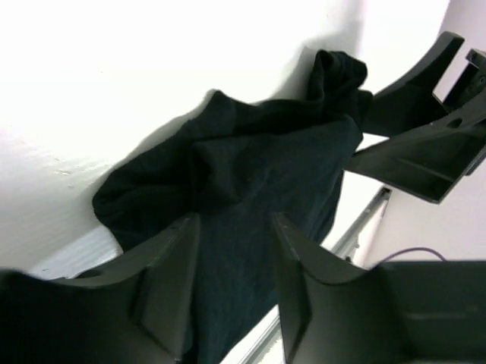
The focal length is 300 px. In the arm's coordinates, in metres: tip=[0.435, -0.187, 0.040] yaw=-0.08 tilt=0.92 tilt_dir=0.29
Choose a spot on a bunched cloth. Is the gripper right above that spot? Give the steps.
Bunched cloth: at (250, 167)
Where the gripper would land: (209, 202)
Offset right in the image ≈ 0.032 m
Offset up in the image ≈ 0.008 m
Image right, in the arm's axes = (cos(yaw), sin(yaw)) = (cos(-0.08), sin(-0.08)) = (0.997, -0.080)
Image up, in the arm's axes = (-sin(yaw), cos(yaw)) = (0.080, 0.997)
Move = offset right × image right + offset up × image up = 0.032 × (0.997, -0.080) + 0.008 × (0.080, 0.997) = (0.033, 0.005) m
New position = tip + move = (0.435, -0.187) + (0.033, 0.005) = (0.468, -0.182) m
Distance to move = √(0.033² + 0.005²) = 0.033 m
Lined up (within 0.02 m)? 0.033 ≥ 0.02, so no
